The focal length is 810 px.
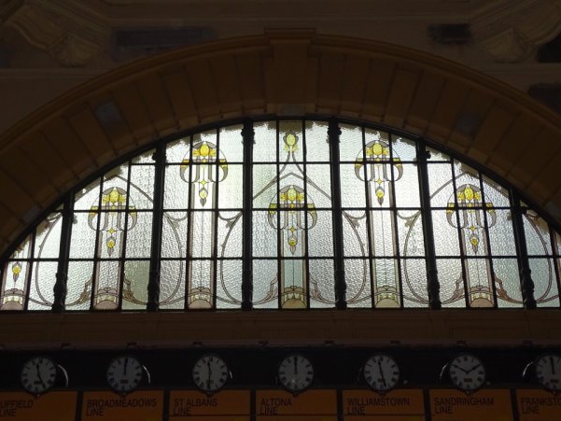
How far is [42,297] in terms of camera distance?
1211 cm

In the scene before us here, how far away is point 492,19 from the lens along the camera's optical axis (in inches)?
495

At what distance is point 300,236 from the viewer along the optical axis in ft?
41.0

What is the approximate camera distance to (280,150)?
13212 mm

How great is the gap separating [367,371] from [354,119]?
185 inches

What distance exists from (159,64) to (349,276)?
171 inches

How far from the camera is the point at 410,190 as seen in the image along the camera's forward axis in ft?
42.3

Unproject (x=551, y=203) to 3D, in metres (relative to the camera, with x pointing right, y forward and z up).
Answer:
(4.16, 12.57, 0.11)

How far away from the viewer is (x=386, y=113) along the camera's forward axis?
13.1 meters

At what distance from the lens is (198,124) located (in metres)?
13.3

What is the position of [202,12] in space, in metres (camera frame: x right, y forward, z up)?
(-1.23, 12.77, 3.11)

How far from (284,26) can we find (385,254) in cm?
383

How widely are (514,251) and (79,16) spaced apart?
7.55 meters

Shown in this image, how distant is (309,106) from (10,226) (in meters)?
5.03

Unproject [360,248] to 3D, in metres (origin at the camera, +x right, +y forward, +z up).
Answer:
(1.22, 12.42, -0.58)

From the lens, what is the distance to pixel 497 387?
10.3 m

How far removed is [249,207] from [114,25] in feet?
11.7

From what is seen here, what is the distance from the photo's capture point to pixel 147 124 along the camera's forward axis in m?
12.8
